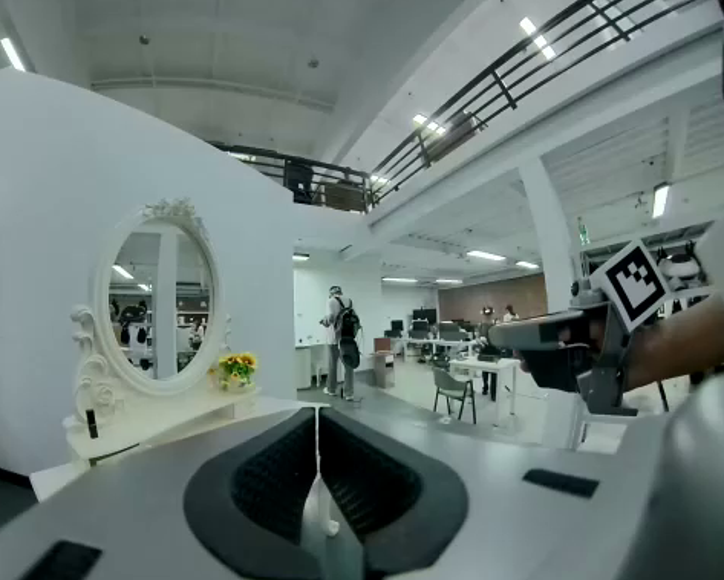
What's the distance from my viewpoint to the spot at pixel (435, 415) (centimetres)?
about 293.9 cm
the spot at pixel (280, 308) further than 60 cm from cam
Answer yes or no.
yes
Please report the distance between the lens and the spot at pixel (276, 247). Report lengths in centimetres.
about 134.0 cm
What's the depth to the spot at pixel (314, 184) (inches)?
about 144.1 in
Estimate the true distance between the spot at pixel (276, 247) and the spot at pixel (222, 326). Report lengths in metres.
about 0.649 m
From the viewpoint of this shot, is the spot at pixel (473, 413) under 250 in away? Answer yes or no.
yes
